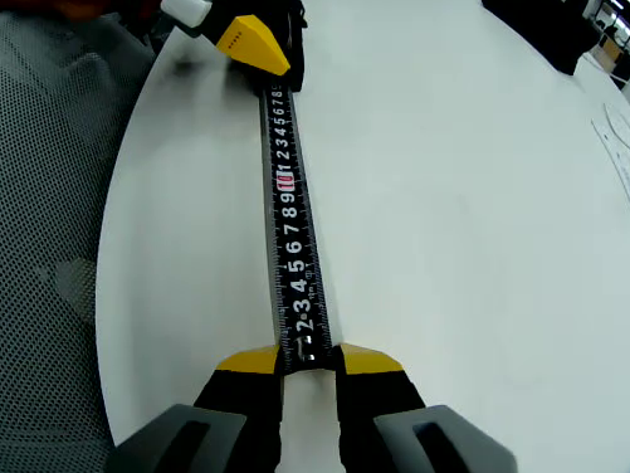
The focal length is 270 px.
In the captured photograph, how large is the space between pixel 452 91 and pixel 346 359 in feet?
0.756

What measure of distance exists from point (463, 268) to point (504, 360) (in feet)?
0.224

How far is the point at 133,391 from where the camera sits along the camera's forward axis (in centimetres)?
11.5

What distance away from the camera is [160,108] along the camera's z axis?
188mm

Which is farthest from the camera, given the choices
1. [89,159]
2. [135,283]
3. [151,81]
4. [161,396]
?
[151,81]

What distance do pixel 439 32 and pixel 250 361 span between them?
37.9cm

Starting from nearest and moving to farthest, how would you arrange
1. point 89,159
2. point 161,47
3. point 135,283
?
point 135,283 → point 89,159 → point 161,47

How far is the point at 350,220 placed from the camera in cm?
15.2

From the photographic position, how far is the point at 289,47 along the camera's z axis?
0.145 metres

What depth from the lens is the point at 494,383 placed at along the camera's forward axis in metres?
0.117

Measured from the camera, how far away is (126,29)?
0.178 metres

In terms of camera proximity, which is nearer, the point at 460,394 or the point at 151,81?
the point at 460,394

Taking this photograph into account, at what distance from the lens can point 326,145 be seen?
0.169 metres

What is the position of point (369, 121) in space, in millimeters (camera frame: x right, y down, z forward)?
(40, -82, 177)

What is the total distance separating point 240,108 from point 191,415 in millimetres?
197

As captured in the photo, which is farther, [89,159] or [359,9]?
[359,9]

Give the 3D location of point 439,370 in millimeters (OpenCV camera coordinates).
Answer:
(69, 75, 123)

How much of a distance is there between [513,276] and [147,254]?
9.30 inches

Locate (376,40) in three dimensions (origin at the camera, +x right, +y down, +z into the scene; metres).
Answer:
(0.067, -0.201, 0.217)

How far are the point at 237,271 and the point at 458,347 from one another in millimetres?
133

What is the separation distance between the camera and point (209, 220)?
0.152m

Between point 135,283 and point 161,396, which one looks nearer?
point 161,396

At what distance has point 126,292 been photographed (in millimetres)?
136
